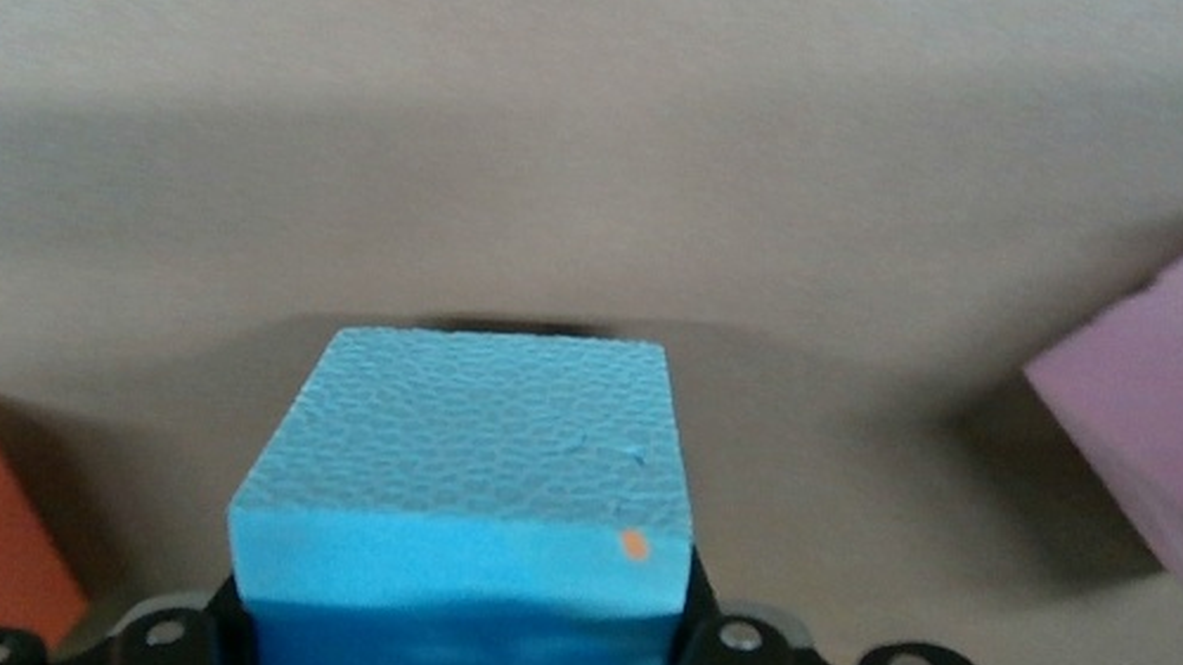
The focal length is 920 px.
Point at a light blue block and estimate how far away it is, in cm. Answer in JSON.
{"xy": [462, 514], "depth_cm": 11.5}
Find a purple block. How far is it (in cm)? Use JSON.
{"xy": [1172, 391], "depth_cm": 15.3}
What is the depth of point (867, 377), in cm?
18.6
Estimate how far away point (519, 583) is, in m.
0.116
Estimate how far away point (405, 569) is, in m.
0.116
